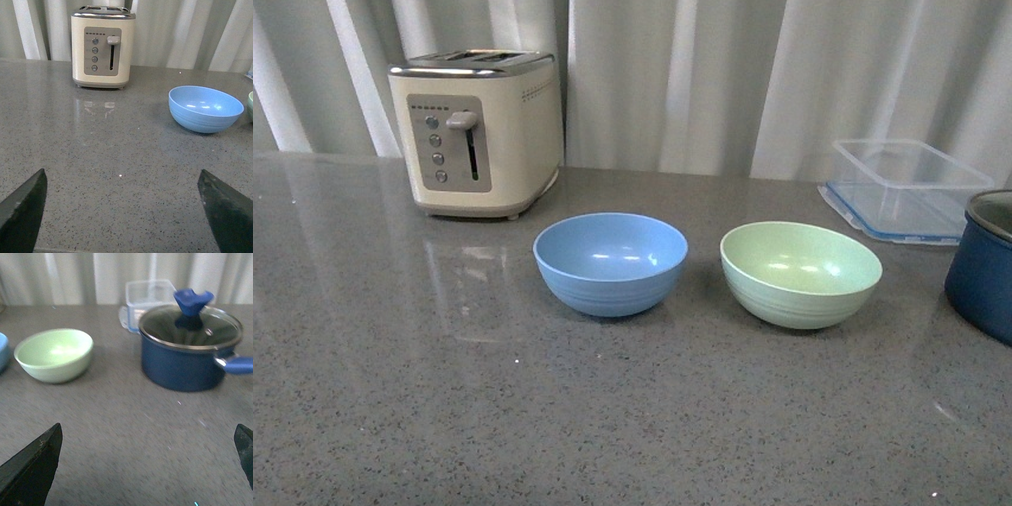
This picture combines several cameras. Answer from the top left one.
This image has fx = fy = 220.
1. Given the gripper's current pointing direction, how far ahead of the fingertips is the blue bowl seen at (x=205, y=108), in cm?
35.9 centimeters.
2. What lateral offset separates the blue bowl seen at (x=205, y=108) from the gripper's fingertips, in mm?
Right 225 millimeters.
